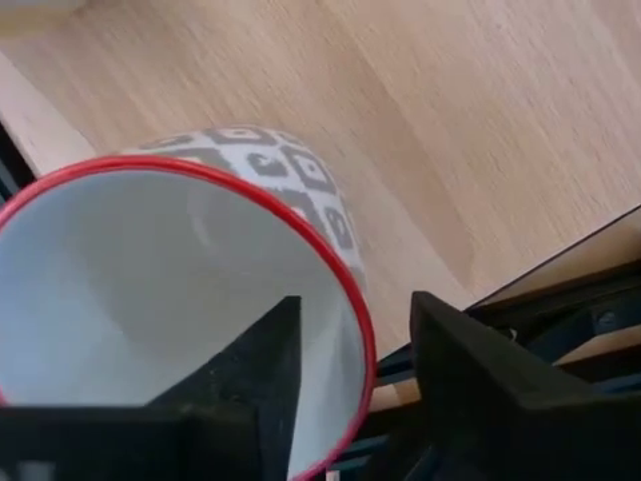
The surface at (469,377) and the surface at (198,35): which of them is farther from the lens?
surface at (198,35)
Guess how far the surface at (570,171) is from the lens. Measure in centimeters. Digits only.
16.1
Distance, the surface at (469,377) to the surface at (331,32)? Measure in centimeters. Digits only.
13.7
